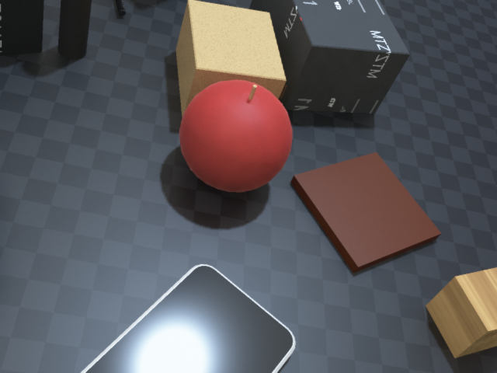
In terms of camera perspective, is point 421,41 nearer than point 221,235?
No

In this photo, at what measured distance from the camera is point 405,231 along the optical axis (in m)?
0.428

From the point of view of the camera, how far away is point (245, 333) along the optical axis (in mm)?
343

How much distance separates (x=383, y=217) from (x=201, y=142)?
0.143 meters

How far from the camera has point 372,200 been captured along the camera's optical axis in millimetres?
437

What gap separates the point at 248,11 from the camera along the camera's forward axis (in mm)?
469

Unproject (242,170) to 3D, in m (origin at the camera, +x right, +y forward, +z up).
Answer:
(-0.004, 0.374, 0.010)

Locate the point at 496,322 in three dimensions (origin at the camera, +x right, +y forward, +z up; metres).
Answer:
(0.144, 0.361, -0.079)

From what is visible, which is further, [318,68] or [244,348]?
[318,68]

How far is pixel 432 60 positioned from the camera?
0.590 meters

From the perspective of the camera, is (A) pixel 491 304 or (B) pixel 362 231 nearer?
(A) pixel 491 304

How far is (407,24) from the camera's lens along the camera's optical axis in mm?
620

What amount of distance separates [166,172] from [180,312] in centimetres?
10.7

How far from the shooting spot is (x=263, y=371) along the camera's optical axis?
0.332 meters

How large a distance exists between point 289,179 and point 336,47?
0.329 ft

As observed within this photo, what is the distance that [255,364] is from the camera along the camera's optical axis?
1.091 feet

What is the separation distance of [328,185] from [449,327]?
0.402 ft

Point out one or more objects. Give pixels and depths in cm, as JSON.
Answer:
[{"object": "tile", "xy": [365, 210], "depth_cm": 43.0}]
